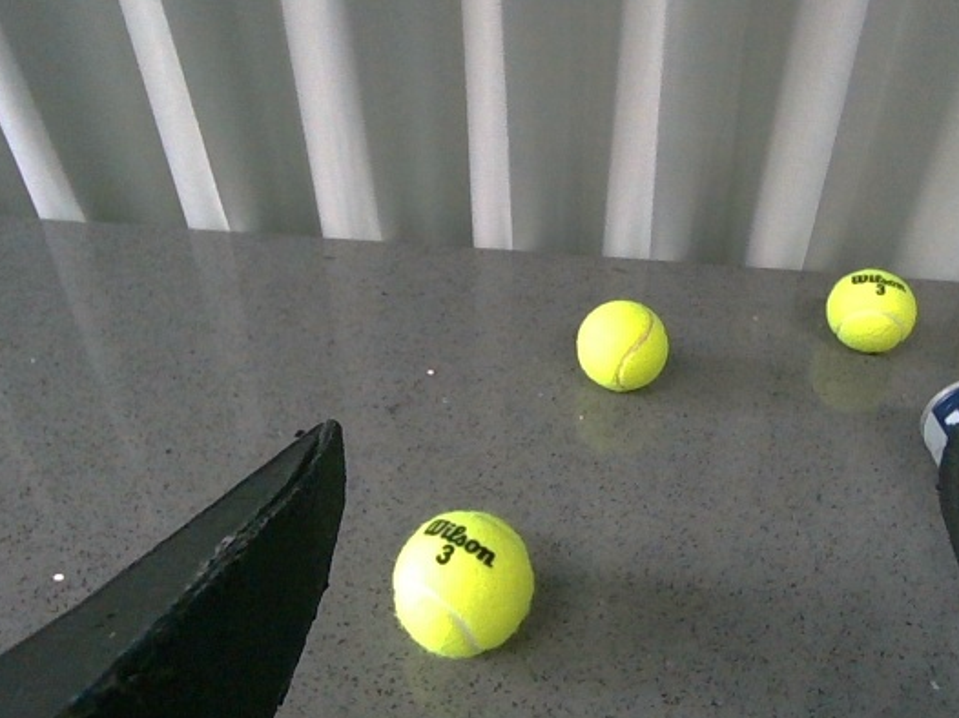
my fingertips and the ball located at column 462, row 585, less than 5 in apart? Nope
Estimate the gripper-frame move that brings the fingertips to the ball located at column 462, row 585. 2.2 in left / 8.1 in down / 5.6 in forward
